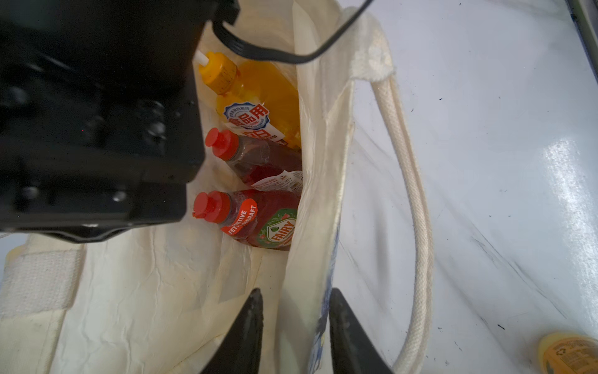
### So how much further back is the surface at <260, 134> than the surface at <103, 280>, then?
79 mm.

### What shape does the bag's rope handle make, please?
A long curved loop

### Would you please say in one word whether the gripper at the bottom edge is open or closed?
Open

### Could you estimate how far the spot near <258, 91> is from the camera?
223 mm.

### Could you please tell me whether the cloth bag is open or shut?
The cloth bag is open.

